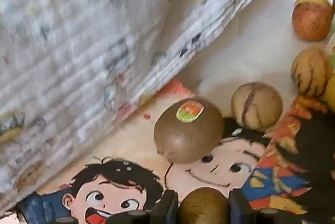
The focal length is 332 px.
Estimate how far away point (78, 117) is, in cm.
23.3
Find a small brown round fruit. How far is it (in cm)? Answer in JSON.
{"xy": [203, 216], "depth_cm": 13.7}
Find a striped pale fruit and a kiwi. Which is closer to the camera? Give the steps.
Striped pale fruit: pixel (255, 104), depth ≈ 30.3 cm
Kiwi: pixel (188, 128), depth ≈ 26.5 cm
Compare the depths: 26.5 < 30.3
Closer: kiwi
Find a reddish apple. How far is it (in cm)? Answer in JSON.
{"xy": [311, 21], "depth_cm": 46.7}
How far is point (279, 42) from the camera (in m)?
0.485
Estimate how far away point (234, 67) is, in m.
0.425
